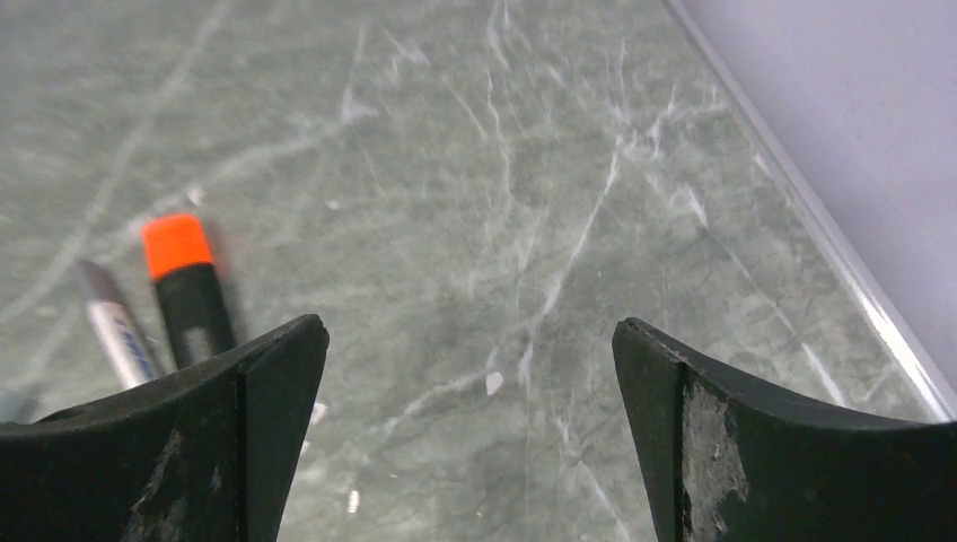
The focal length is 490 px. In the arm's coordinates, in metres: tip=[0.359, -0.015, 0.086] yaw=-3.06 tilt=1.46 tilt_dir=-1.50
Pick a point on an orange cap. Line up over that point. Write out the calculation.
Orange cap: pixel (175, 243)
Where the gripper would land: (465, 412)
Error right in the picture ~ -0.143 m
Error up in the picture ~ 0.073 m
Picture right, in the arm's axes = (cos(yaw), sin(yaw)) = (cos(-3.06), sin(-3.06)) = (-0.997, -0.082)
Picture up, in the arm's axes = (-sin(yaw), cos(yaw)) = (0.082, -0.997)
Move = error right * picture right + error up * picture up = -0.143 * (-0.997, -0.082) + 0.073 * (0.082, -0.997) = (0.149, -0.061) m
Target = tip + move = (0.359, -0.015) + (0.149, -0.061) = (0.508, -0.076) m
Distance to move = sqrt(0.149**2 + (-0.061)**2) = 0.161 m
Lined up to begin with (within 0.02 m)? 0.161 >= 0.02, so no
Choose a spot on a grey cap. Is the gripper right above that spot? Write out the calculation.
Grey cap: pixel (96, 282)
Where the gripper would land: (465, 412)
Error right in the picture ~ -0.180 m
Error up in the picture ~ 0.056 m
Picture right, in the arm's axes = (cos(yaw), sin(yaw)) = (cos(-3.06), sin(-3.06)) = (-0.997, -0.082)
Picture up, in the arm's axes = (-sin(yaw), cos(yaw)) = (0.082, -0.997)
Move = error right * picture right + error up * picture up = -0.180 * (-0.997, -0.082) + 0.056 * (0.082, -0.997) = (0.184, -0.041) m
Target = tip + move = (0.359, -0.015) + (0.184, -0.041) = (0.543, -0.056) m
Distance to move = sqrt(0.184**2 + (-0.041)**2) = 0.189 m
Lined up (within 0.02 m)? 0.189 >= 0.02, so no
